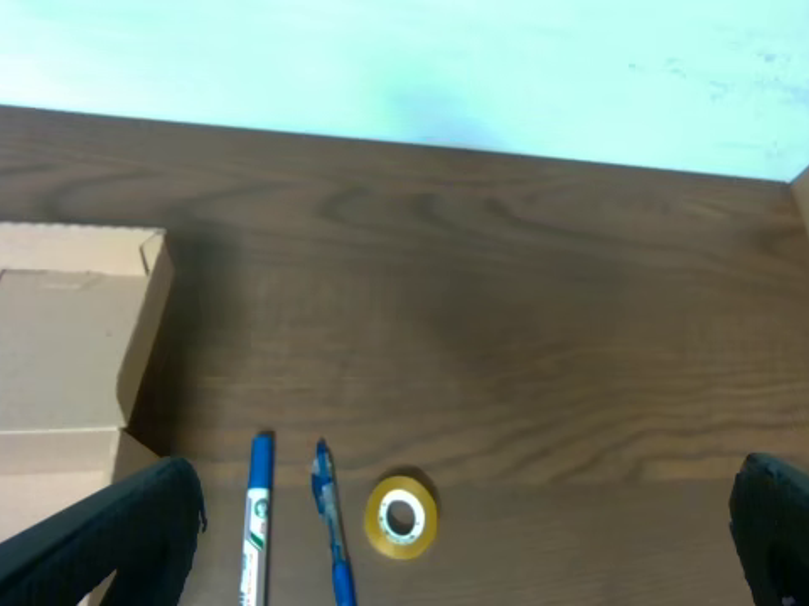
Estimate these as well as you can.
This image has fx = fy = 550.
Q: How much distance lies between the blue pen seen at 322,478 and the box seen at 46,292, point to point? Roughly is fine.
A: 23 cm
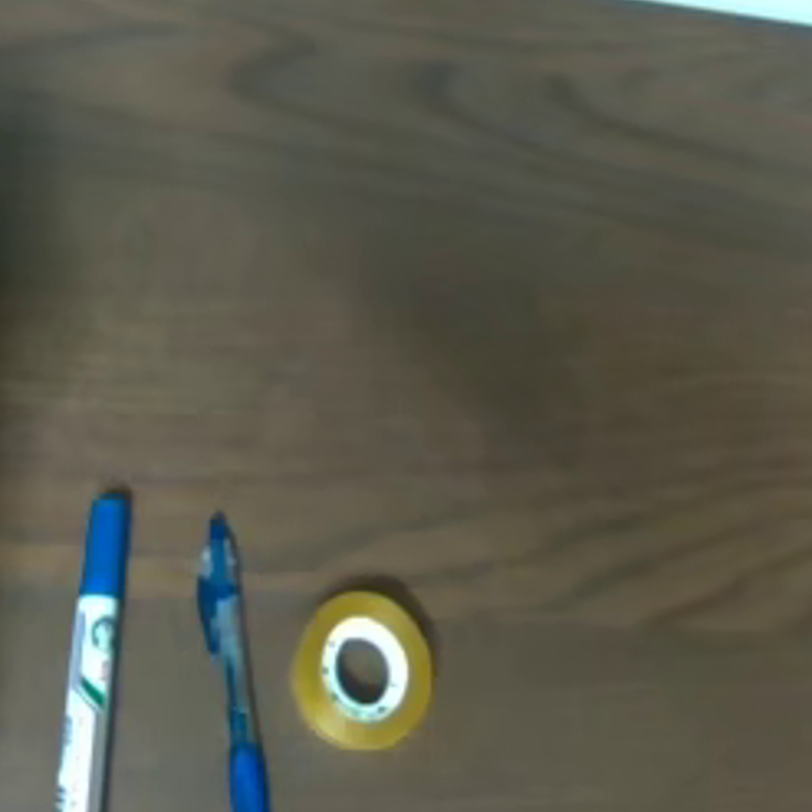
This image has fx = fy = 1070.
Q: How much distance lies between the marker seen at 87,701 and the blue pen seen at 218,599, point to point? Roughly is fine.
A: 6 cm
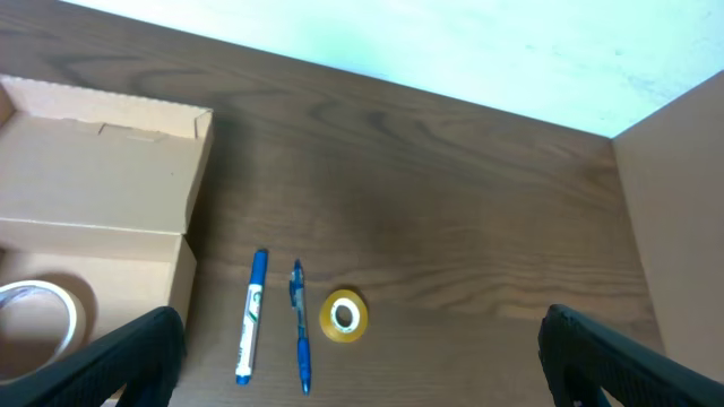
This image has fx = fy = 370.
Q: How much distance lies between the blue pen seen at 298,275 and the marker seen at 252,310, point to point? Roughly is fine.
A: 7 cm
